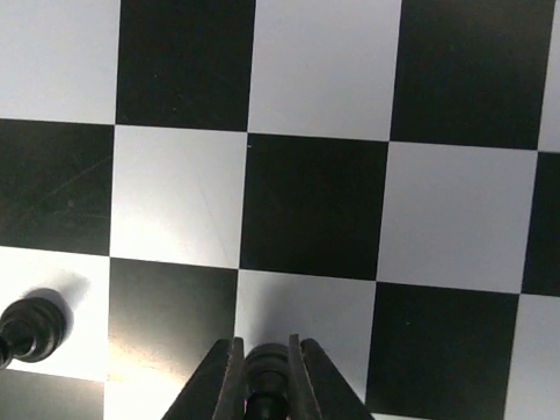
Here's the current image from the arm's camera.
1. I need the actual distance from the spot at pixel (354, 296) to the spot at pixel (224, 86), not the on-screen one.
56 mm
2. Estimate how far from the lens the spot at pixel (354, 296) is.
105 mm
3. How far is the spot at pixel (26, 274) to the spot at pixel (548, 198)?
123 mm
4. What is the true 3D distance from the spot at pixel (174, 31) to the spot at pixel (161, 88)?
13 mm
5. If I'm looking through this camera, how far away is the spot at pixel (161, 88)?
103 mm
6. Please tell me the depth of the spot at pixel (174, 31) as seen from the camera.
101 mm
